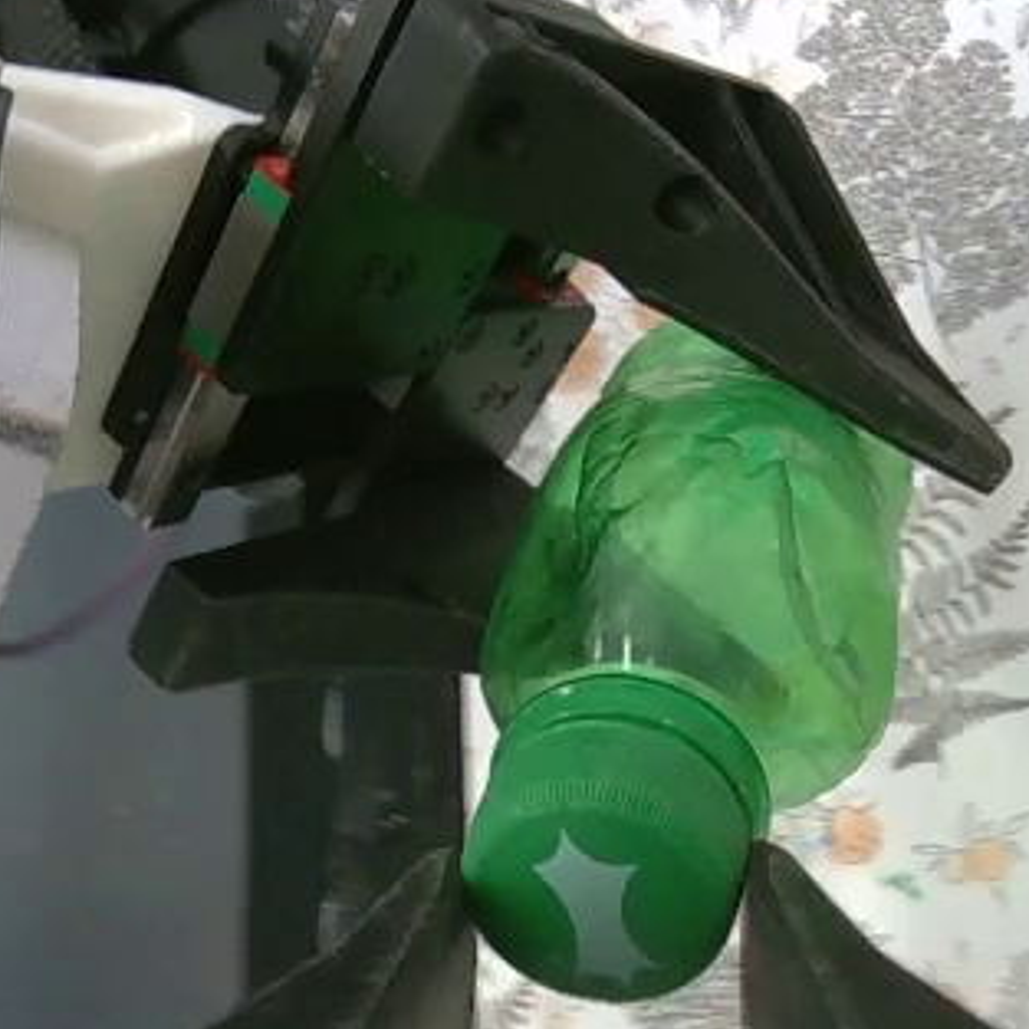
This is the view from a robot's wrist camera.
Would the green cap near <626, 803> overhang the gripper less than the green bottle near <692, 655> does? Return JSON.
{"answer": "yes"}
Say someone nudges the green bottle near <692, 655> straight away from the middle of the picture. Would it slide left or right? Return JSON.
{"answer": "right"}
